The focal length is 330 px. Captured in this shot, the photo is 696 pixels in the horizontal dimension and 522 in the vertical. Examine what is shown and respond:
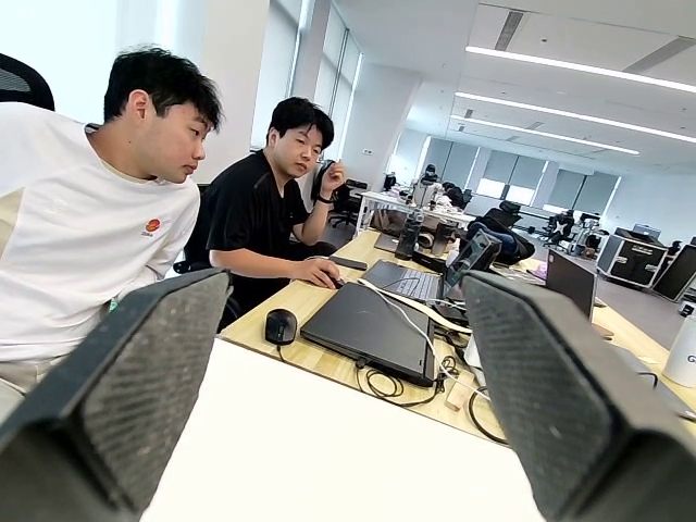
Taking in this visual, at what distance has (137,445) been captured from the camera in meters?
0.063

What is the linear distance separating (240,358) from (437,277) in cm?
80.5

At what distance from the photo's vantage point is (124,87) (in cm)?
60.7

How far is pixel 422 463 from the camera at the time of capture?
0.416 meters

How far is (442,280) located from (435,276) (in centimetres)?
3.4

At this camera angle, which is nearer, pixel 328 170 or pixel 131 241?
pixel 131 241

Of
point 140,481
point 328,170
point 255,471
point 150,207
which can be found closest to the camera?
point 140,481

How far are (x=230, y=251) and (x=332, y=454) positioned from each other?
711 mm

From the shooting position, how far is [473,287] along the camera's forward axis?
0.090 m

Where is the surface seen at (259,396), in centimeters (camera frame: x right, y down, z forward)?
(-12.4, 18.3, 47.7)

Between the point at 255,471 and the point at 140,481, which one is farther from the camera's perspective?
the point at 255,471

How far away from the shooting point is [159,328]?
6.6cm

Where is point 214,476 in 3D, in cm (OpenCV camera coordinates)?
(-13.9, 22.1, 35.2)

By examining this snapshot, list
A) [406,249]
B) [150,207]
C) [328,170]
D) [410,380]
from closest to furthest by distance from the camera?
[410,380], [150,207], [328,170], [406,249]

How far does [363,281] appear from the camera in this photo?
983mm

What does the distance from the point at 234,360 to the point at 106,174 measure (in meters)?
0.449

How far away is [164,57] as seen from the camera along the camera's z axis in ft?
2.021

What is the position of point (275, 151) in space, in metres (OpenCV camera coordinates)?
(-0.218, -0.369, 1.035)

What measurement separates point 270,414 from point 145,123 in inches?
22.49

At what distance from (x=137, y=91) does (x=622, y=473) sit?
2.541 ft

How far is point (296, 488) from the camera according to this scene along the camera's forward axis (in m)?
0.356

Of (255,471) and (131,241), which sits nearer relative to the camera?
(255,471)

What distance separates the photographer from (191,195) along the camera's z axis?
80.4cm
